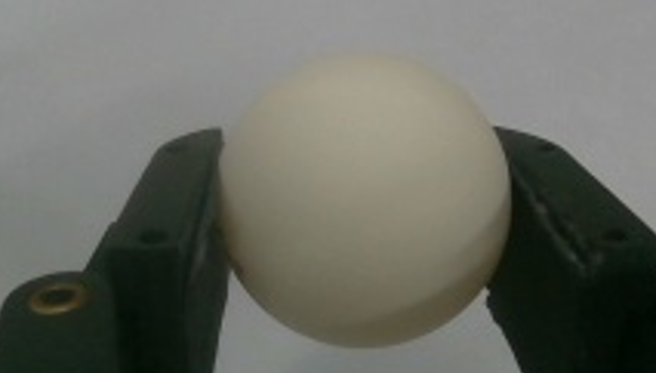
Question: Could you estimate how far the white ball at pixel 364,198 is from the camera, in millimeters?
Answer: 69 mm

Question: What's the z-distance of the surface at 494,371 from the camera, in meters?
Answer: 0.197 m

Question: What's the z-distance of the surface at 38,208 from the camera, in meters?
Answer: 0.192 m

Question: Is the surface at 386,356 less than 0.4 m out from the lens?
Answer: Yes

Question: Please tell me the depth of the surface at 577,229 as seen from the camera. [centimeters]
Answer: 6.5 cm

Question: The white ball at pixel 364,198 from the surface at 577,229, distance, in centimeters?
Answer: 2.0 cm

